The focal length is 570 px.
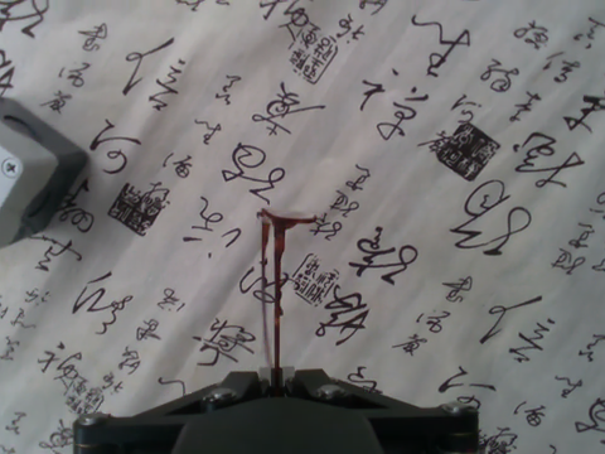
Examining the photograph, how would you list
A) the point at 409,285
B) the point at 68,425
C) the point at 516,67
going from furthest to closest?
1. the point at 68,425
2. the point at 409,285
3. the point at 516,67

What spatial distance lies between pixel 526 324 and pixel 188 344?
238 millimetres

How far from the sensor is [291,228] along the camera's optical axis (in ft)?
1.29

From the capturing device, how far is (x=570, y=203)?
0.38m

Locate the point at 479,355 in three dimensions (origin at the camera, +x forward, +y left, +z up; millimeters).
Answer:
(400, -123, -89)

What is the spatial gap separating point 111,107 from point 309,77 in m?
0.14

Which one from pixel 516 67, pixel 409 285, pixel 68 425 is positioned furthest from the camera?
pixel 68 425

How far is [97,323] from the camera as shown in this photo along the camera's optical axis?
0.42 meters

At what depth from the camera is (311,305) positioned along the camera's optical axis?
40.4 cm

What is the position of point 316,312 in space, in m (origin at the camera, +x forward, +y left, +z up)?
(0.405, -0.010, -0.060)

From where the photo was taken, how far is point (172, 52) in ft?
1.23

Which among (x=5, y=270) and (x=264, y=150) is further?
(x=5, y=270)

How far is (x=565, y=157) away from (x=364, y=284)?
0.503 feet

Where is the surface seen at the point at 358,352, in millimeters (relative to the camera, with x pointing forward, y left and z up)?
(408, -40, -89)

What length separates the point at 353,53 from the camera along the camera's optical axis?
0.37 meters

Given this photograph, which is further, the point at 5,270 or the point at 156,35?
the point at 5,270

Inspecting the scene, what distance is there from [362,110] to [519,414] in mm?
239

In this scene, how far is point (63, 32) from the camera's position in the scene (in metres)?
0.38

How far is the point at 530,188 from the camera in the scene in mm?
376

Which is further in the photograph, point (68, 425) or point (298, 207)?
point (68, 425)

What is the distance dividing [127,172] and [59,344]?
14.4 centimetres

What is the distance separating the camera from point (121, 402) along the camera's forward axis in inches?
16.94

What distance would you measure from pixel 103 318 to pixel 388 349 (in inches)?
8.23
